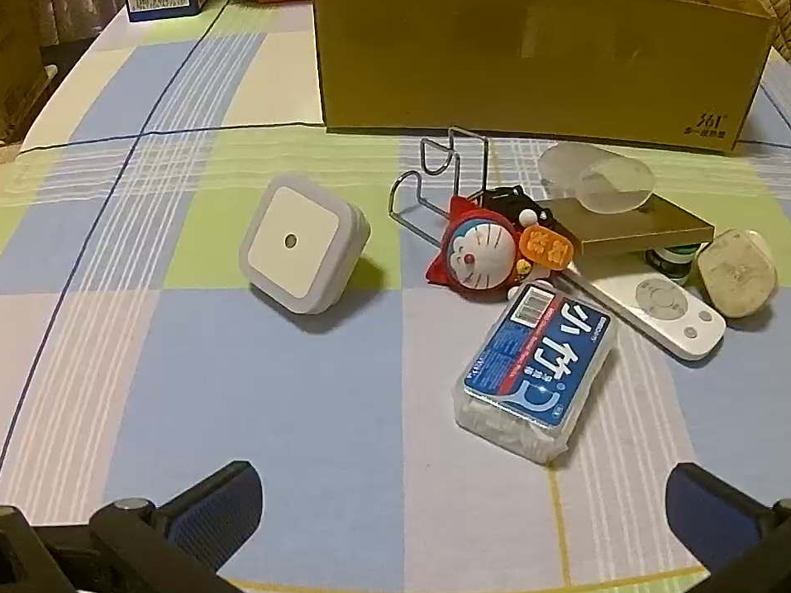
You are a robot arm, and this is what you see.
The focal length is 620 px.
**Suppose an object were set at the exact midpoint of the white remote and the white square night light. Would it show up right of the white remote in the image?**
No

**Which way must the camera pan, right or left, for the blue-labelled floss pick box at (x=539, y=368) to arrive at the middle of the frame?**
Right

**If x increases rightward in the image, is the image x of the white square night light minus the image x of the Doraemon toy negative or positive?**
Negative

**Pushing the Doraemon toy away from the white remote: left or right, camera view?**
Left

